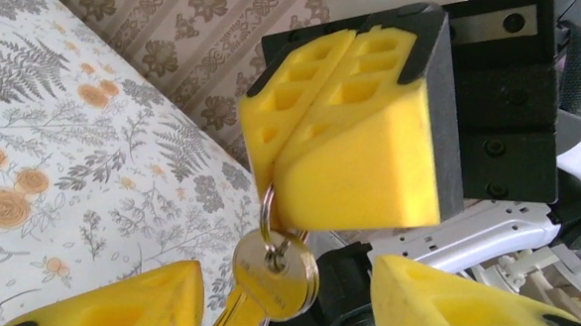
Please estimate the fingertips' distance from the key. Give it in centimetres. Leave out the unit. 1.6
